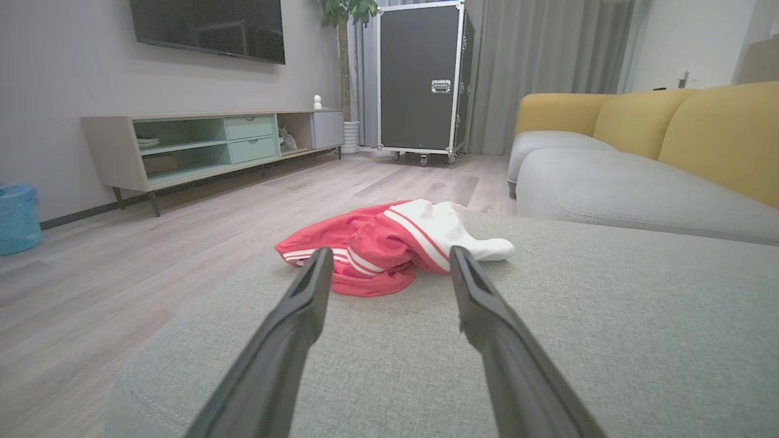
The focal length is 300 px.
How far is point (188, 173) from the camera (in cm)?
171.1
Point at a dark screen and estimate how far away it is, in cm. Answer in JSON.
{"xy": [207, 24], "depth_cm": 184.9}
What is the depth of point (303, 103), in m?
2.959
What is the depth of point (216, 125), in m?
1.830
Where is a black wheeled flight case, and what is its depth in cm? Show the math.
Position in the image: (420, 79)
Edge pixels: (377, 83), (462, 82)
Apparent span = sqrt((462 - 377)**2 + (83 - 82)**2) = 85 px
Actual span ~ 74.6 cm
Distance from the camera = focal length * actual span / apparent span = 300 * 74.6 / 85 = 263.3 cm
